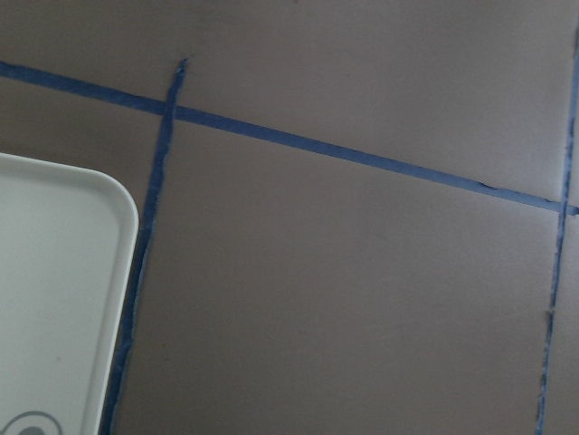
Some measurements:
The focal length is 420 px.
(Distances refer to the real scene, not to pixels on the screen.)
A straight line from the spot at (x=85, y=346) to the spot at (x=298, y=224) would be 0.183 m long.
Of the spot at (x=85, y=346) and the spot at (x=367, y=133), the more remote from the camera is the spot at (x=367, y=133).
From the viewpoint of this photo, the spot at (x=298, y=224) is 0.359 m away.
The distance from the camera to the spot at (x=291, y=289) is 0.354 m.
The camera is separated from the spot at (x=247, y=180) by 0.342 m.
